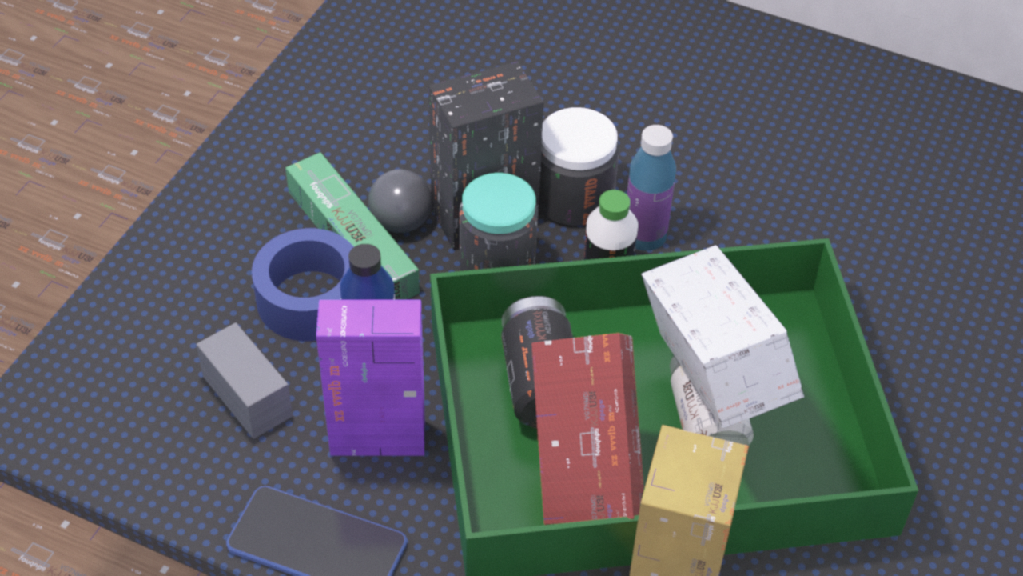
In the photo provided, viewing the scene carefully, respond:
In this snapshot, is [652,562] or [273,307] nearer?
[652,562]

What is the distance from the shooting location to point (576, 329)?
159.0 centimetres

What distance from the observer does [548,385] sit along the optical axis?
1.405 meters

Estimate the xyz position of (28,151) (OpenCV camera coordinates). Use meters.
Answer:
(-0.822, -0.232, 2.686)

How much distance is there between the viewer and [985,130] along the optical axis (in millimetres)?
1794

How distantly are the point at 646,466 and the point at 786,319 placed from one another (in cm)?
23.7

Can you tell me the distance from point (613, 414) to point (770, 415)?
0.717 ft

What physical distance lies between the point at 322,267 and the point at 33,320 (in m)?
0.988

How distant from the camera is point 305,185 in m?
1.662

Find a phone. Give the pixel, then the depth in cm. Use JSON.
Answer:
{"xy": [312, 538], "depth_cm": 142.0}

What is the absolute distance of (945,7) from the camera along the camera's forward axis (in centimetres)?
180.3

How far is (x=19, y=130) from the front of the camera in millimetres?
2719

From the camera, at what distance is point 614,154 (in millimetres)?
1639

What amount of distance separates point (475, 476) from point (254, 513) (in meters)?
0.205

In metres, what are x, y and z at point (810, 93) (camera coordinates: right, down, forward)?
(0.346, -0.225, 1.828)

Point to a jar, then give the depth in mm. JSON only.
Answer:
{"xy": [497, 223], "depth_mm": 1538}

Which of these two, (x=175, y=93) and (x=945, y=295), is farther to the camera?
(x=175, y=93)

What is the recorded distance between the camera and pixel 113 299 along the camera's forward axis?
160.6 centimetres

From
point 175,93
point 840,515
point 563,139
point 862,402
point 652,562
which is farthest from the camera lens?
point 175,93
